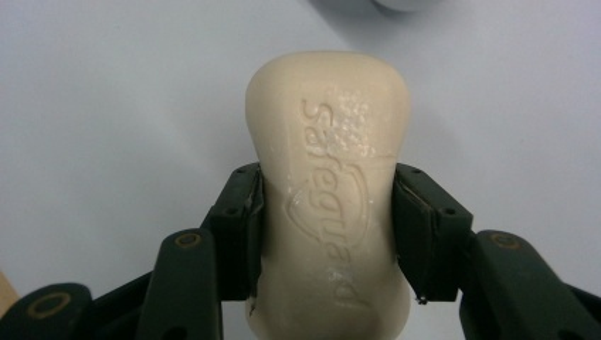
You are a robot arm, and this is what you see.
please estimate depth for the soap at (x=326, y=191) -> 0.079 m
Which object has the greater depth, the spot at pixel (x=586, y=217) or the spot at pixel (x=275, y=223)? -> the spot at pixel (x=586, y=217)
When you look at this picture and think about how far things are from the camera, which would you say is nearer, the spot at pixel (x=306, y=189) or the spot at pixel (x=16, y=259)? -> the spot at pixel (x=306, y=189)
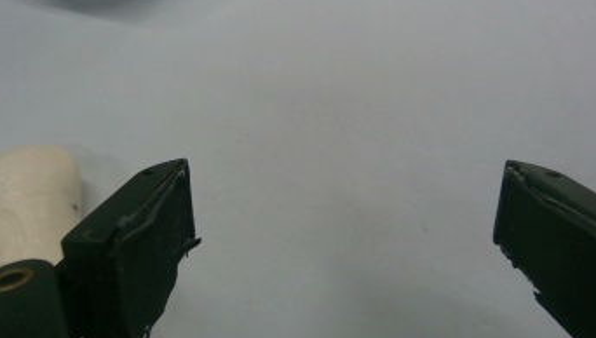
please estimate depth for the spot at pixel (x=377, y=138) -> 0.179 m
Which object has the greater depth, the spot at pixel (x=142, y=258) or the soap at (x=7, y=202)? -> the soap at (x=7, y=202)
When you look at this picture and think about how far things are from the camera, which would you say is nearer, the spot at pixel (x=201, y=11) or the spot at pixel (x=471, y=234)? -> the spot at pixel (x=471, y=234)
